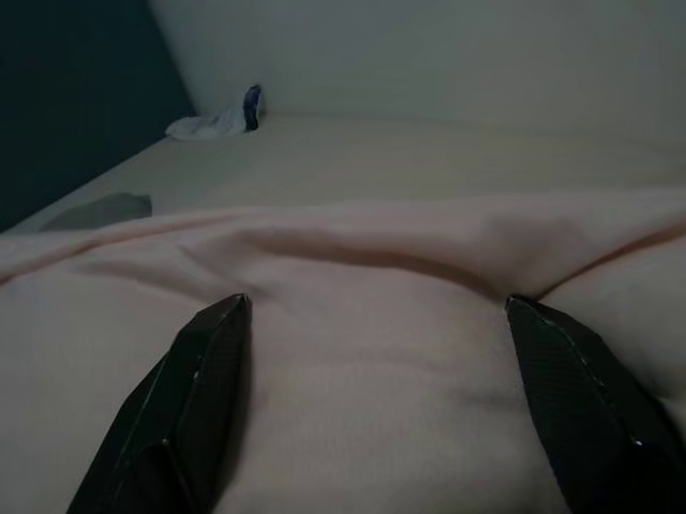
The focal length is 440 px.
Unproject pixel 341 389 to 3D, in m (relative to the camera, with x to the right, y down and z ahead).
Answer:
(0.000, 0.030, 0.093)

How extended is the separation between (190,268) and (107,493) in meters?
0.060

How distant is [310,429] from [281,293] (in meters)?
0.038

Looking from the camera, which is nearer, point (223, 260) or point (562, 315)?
point (562, 315)

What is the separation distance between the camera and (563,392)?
8.0 centimetres

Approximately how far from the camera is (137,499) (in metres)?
0.067

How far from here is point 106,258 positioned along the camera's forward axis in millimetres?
130

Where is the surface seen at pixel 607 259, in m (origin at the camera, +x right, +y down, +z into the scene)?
(0.057, 0.002, 0.095)

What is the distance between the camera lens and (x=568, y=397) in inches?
3.06

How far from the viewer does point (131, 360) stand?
0.106m

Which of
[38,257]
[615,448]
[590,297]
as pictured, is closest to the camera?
[615,448]

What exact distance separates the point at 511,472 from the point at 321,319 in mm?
52

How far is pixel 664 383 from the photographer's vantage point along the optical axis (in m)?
0.081

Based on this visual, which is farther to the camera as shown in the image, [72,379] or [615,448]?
[72,379]

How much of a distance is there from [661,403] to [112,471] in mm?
95

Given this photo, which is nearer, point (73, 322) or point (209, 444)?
point (209, 444)

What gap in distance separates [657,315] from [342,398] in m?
0.063

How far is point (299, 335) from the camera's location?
0.106 m

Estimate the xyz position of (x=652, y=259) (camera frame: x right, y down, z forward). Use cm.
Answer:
(6.3, 0.2, 8.8)

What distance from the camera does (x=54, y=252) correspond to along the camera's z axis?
0.464 feet

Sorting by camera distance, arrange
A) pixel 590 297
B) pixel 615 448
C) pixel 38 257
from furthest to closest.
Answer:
1. pixel 38 257
2. pixel 590 297
3. pixel 615 448

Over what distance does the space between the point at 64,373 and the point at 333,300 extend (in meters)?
0.064

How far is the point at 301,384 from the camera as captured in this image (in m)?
0.096
